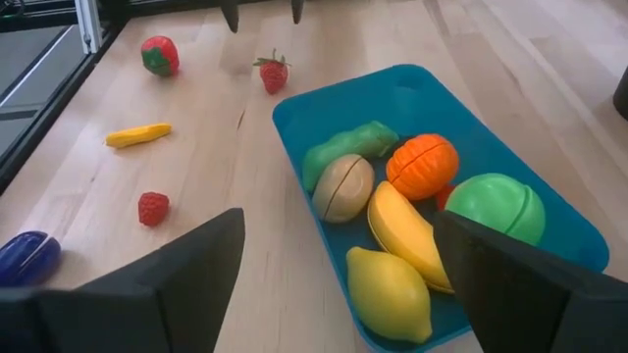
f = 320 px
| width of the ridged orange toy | 5.1 centimetres |
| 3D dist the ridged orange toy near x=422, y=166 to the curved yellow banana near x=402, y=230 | 4.8 centimetres |
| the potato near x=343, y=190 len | 5.4 centimetres |
